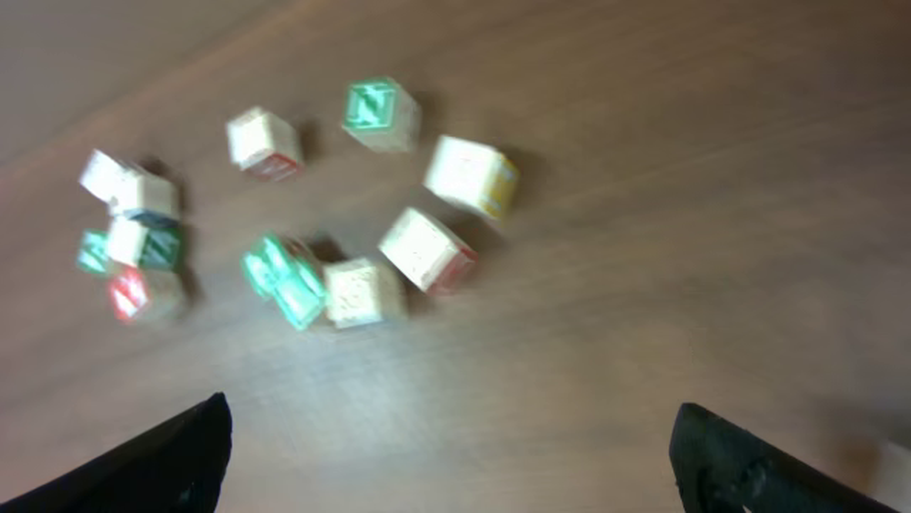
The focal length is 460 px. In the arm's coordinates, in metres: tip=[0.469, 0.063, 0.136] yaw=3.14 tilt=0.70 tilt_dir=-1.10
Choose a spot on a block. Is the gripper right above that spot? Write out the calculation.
Block: pixel (422, 248)
Spot straight below the gripper: (557, 377)
Error right in the picture ≈ -0.061 m
Error up in the picture ≈ 0.064 m
Picture right, in the arm's axes = (cos(yaw), sin(yaw)) = (cos(3.14), sin(3.14)) = (-1.000, 0.002)
Picture up, in the arm's axes = (-sin(yaw), cos(yaw)) = (-0.002, -1.000)
Move = error right × picture right + error up × picture up = -0.061 × (-1.000, 0.002) + 0.064 × (-0.002, -1.000) = (0.061, -0.064) m
Goal = tip + move = (0.469, 0.063) + (0.061, -0.064) = (0.530, -0.001) m
Length of the move = √(0.061² + (-0.064)²) = 0.088 m
Lined up (within 0.02 m)? 0.088 ≥ 0.02, so no
